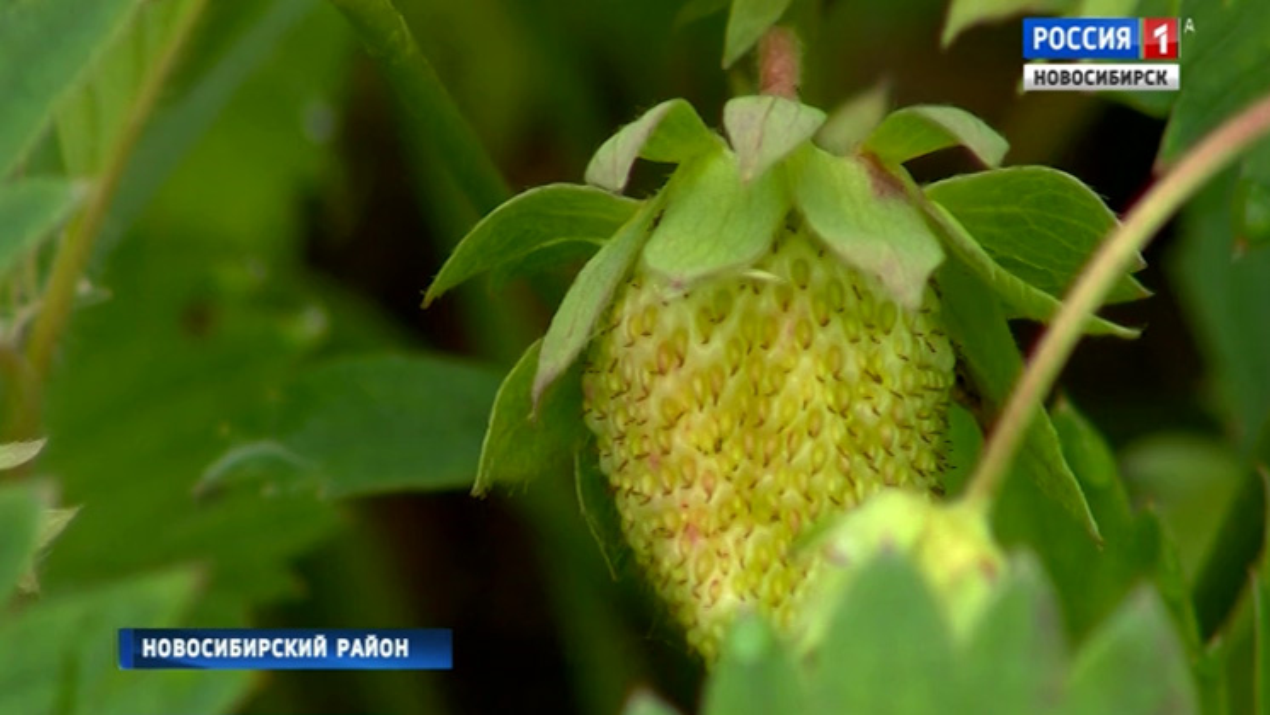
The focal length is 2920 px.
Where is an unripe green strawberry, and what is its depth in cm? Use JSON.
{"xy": [758, 421], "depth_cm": 17.5}
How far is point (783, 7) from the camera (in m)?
0.189
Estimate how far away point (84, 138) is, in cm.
22.2
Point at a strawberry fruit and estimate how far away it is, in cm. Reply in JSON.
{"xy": [734, 348], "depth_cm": 17.6}
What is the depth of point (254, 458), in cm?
22.3
